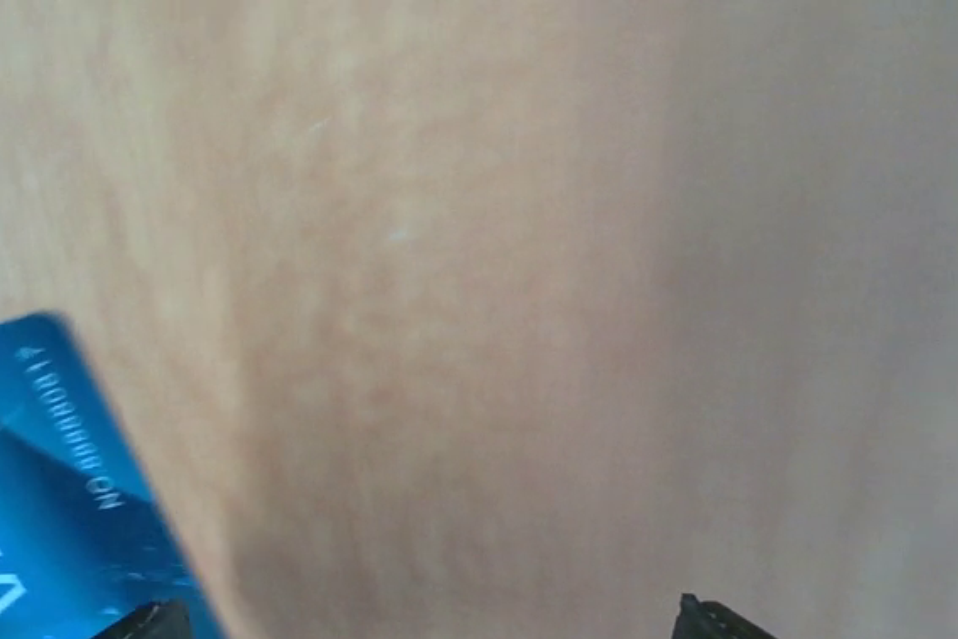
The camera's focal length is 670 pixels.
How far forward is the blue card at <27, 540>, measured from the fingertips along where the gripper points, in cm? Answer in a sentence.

The forward distance from the fingertips along the tool axis to the blue card at <27, 540> is 0.7 cm.

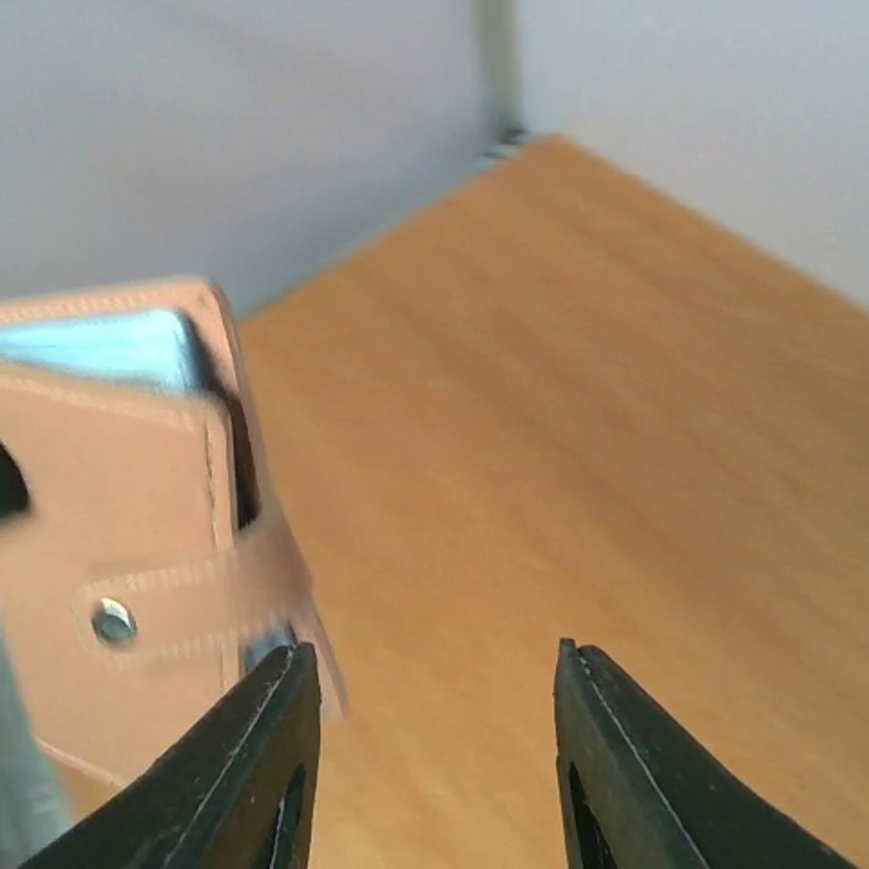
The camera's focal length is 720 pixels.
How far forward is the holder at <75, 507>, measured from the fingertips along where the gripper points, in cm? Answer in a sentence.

The forward distance from the fingertips along the tool axis to the holder at <75, 507> is 5.2 cm.

